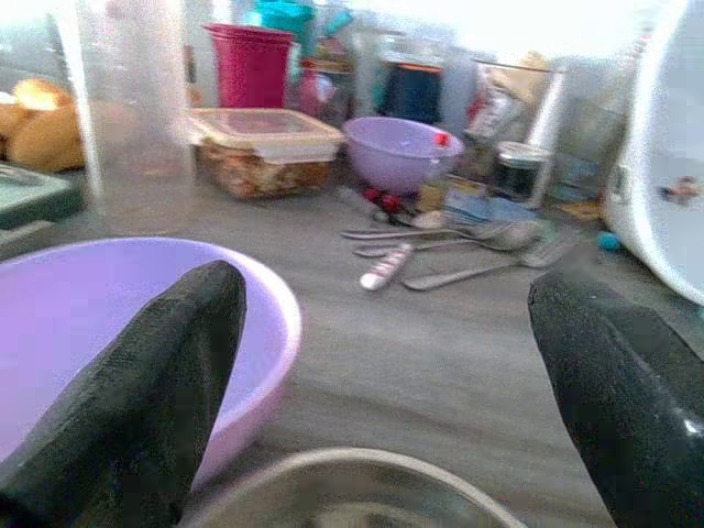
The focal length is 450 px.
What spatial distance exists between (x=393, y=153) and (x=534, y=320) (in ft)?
1.238

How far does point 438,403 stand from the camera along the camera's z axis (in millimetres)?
232

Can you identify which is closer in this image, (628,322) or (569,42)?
(628,322)

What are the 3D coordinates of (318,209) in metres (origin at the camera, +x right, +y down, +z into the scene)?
(-0.033, -0.049, 0.451)

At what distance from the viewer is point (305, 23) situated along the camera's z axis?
0.606m

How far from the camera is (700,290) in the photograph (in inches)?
12.80

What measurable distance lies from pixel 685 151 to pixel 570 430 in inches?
14.51

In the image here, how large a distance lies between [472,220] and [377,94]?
0.267 meters

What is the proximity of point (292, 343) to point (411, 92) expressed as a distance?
0.498m

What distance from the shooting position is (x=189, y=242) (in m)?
0.229

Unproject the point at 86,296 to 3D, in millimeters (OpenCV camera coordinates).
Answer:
(-125, 18, 209)

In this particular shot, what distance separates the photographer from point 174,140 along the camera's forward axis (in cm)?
33.9

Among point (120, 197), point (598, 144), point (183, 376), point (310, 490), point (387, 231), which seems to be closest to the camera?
point (183, 376)

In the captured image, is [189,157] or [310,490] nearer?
[310,490]

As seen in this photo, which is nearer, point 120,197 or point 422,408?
point 422,408

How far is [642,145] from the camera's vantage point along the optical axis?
0.360 m

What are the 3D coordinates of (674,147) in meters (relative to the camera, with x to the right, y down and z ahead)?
(0.259, -0.088, 0.354)

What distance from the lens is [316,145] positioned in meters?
0.434

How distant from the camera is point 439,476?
0.520 feet

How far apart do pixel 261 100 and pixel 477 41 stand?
0.299 metres

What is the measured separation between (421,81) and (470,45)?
0.298 ft

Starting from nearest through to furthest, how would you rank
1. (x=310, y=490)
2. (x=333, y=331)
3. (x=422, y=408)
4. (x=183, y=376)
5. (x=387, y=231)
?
(x=183, y=376) → (x=310, y=490) → (x=422, y=408) → (x=333, y=331) → (x=387, y=231)

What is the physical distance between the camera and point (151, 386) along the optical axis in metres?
0.060
